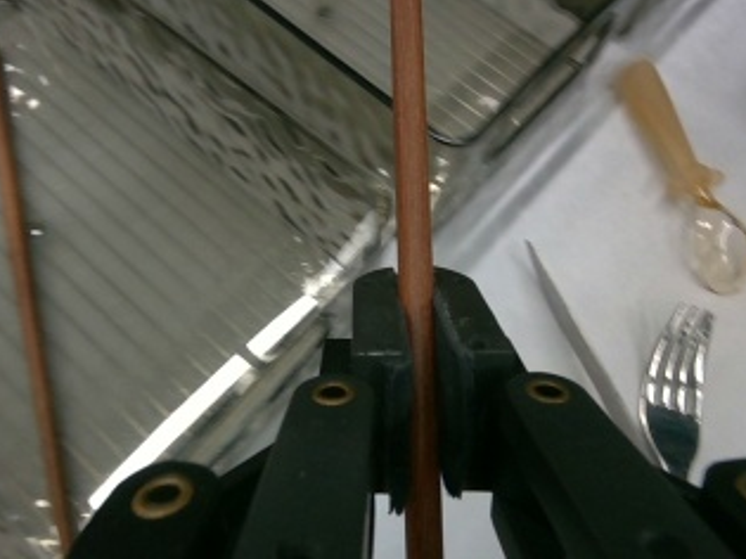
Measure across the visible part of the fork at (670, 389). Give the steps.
Physical size ≈ 2.5 cm
Opposite edges: (643, 386), (702, 394)
Apparent size = √((702 - 643)² + (394 - 386)²) = 60 px
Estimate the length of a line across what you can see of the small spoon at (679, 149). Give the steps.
Physical size ≈ 12.5 cm
Opposite edges: (641, 59), (739, 290)
Apparent size = √((739 - 641)² + (290 - 59)²) = 251 px
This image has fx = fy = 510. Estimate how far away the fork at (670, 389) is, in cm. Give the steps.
Depth = focal length × physical size / apparent size = 510 × 2.5 / 60 = 21.2 cm
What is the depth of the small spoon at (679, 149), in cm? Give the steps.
Depth = focal length × physical size / apparent size = 510 × 12.5 / 251 = 25.4 cm
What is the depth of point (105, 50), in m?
0.23
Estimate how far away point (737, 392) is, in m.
0.21
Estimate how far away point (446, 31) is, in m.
0.28
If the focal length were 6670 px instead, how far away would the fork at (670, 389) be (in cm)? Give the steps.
Depth = focal length × physical size / apparent size = 6670 × 2.5 / 60 = 277.9 cm
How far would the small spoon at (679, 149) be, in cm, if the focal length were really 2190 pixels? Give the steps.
Depth = focal length × physical size / apparent size = 2190 × 12.5 / 251 = 109.1 cm
